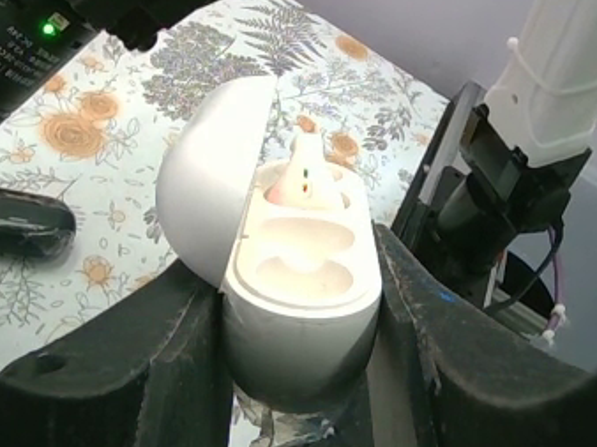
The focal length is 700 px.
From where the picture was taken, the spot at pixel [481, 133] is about 504 mm away.
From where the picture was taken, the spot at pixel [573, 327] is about 599 mm away.
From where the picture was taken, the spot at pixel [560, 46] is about 399 mm away.
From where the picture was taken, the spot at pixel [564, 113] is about 439 mm away.
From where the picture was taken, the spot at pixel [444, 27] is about 777 mm away.
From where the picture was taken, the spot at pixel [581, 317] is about 614 mm away.
